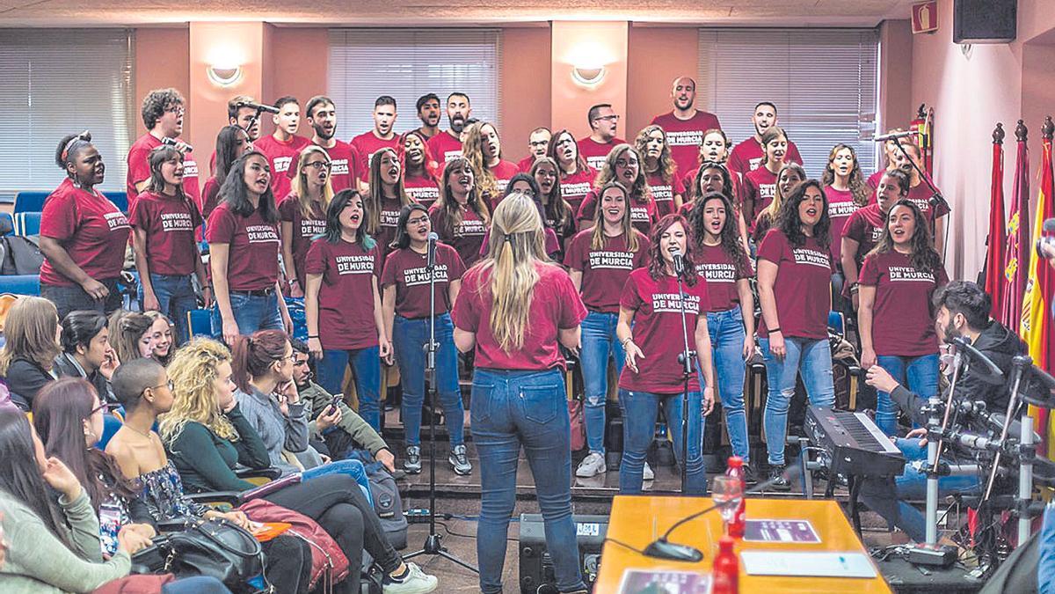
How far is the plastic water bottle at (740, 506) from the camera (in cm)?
350.5
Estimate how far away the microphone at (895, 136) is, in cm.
792.4
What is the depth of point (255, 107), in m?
8.383
